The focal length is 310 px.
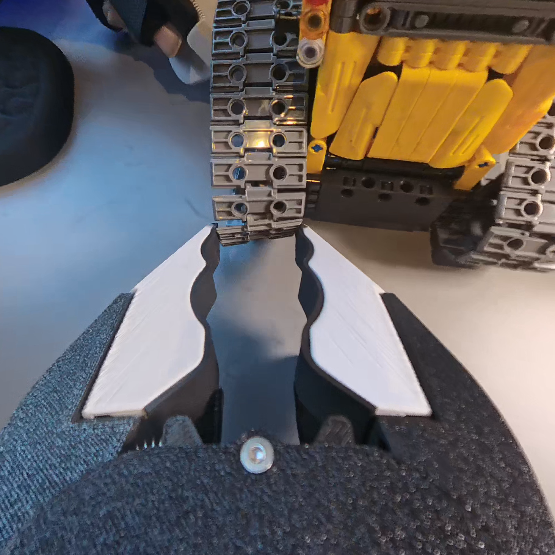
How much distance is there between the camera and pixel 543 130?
11.2 centimetres

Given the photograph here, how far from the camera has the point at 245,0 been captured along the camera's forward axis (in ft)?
0.338

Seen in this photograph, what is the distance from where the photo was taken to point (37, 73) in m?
0.179

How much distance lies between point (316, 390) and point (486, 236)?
100 millimetres

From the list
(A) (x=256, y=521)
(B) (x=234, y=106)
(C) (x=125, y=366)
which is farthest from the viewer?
(B) (x=234, y=106)

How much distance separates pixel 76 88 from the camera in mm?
199

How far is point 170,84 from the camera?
0.200 meters

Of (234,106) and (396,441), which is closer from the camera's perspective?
(396,441)

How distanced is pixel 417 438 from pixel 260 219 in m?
0.091

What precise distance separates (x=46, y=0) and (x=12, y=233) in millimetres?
212

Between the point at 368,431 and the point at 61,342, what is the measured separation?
0.506ft

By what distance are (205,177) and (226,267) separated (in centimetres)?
5.9

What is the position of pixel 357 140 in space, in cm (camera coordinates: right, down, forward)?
(2.8, -5.0, 11.0)

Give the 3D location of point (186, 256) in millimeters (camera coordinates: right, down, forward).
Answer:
(-33, -8, 107)

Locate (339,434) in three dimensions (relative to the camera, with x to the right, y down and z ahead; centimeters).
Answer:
(1.1, 2.9, 6.1)

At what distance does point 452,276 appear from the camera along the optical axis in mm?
165

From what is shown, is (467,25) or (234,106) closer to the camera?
(467,25)

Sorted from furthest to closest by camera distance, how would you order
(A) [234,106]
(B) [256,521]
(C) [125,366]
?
(A) [234,106] > (C) [125,366] > (B) [256,521]

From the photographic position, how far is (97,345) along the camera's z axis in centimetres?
7.4

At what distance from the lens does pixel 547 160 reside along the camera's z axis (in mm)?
114

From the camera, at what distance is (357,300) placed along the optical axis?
0.092 metres

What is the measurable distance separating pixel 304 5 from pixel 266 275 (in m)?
0.113

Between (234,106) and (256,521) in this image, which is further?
(234,106)
